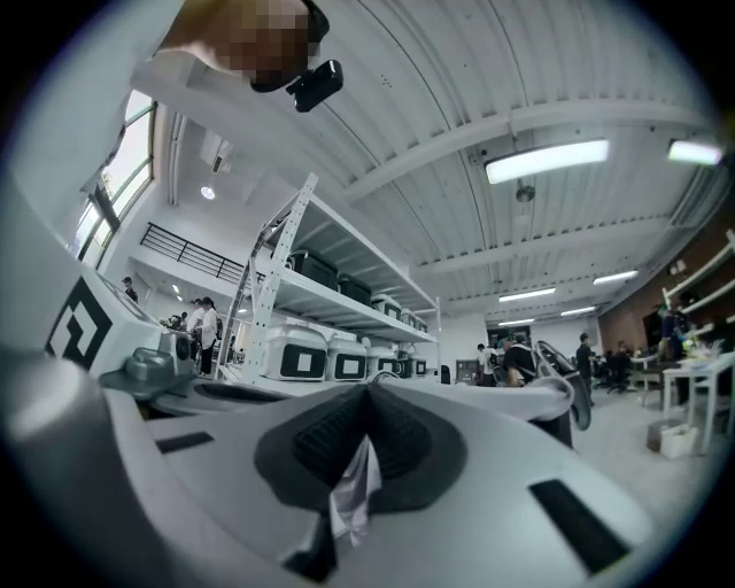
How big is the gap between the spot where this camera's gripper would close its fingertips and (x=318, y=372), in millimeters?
814

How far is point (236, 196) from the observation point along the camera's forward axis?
156.10 inches

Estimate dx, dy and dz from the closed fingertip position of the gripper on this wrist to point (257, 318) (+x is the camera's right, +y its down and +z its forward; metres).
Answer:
(-0.348, 0.020, 0.391)

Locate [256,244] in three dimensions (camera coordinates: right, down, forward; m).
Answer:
(-0.762, -0.352, 1.031)

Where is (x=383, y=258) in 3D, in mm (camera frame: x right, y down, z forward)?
(98, -257, 1192)

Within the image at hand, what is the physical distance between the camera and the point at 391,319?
1142 mm

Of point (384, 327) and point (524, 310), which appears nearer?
point (384, 327)

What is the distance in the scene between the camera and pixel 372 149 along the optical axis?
1.340m

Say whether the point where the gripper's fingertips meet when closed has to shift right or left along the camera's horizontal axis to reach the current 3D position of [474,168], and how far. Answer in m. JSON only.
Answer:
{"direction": "right", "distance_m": 1.056}

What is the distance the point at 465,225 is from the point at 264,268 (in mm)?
6371

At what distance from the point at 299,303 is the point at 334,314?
225mm

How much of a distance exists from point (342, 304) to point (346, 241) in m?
0.448

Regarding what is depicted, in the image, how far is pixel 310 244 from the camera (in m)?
1.103

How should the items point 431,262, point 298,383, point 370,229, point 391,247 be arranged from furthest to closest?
point 431,262 → point 391,247 → point 370,229 → point 298,383

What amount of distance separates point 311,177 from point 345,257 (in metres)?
0.584

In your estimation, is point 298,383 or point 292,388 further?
point 298,383

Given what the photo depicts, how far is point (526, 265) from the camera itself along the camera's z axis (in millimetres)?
2587

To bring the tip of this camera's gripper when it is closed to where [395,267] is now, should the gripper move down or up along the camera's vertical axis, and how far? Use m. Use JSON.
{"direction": "up", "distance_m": 0.276}

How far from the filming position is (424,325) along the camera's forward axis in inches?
79.52

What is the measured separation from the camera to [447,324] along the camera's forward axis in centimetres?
545.1

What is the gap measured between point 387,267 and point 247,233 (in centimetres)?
659.6

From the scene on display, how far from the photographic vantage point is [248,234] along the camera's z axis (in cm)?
551.1

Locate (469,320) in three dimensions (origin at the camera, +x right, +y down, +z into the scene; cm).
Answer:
(320.8, 80.8, 508.5)

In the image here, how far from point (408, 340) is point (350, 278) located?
4.039ft

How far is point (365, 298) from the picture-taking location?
116.7 cm

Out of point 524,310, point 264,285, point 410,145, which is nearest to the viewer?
point 264,285

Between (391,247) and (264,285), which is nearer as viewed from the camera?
(264,285)
